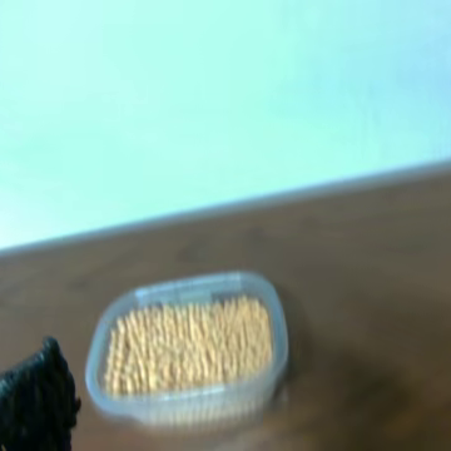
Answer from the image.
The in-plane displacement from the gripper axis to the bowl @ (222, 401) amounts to 2.7 centimeters to the left and 16.4 centimeters down.
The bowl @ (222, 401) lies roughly 21.6 centimeters from the fingertips.
